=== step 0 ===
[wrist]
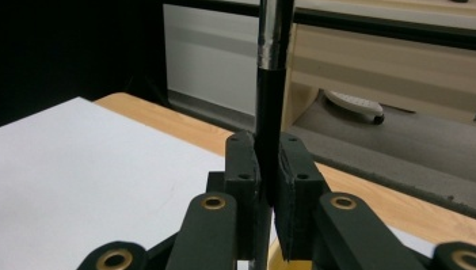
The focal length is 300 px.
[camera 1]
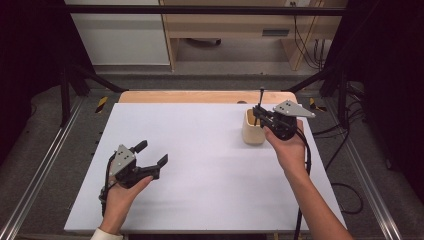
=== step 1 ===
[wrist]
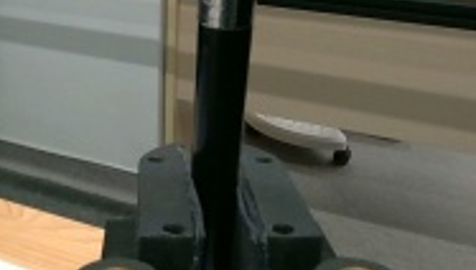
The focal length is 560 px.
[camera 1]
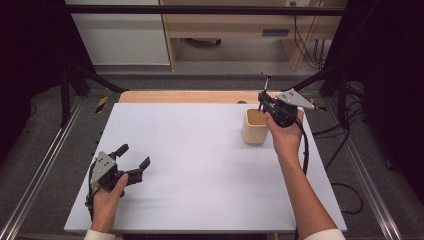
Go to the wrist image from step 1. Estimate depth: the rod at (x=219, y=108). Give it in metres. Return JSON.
{"result_m": 0.09}
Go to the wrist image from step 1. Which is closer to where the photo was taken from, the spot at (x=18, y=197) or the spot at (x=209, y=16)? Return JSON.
{"result": "spot at (x=209, y=16)"}
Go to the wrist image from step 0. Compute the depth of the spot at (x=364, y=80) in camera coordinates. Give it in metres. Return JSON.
{"result_m": 1.30}
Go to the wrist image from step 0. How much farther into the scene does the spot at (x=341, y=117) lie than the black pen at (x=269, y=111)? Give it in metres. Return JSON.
{"result_m": 1.77}
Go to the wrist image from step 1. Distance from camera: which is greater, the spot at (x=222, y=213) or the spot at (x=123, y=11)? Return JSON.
{"result": "spot at (x=123, y=11)"}
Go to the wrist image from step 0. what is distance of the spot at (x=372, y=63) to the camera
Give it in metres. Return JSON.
{"result_m": 1.24}
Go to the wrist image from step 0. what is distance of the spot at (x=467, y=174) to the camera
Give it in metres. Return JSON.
{"result_m": 1.41}
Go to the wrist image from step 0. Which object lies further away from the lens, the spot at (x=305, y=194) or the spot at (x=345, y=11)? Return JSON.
{"result": "spot at (x=345, y=11)"}
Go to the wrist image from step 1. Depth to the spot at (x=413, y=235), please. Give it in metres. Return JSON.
{"result_m": 1.59}
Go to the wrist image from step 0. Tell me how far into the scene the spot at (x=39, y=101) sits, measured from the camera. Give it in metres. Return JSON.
{"result_m": 1.19}
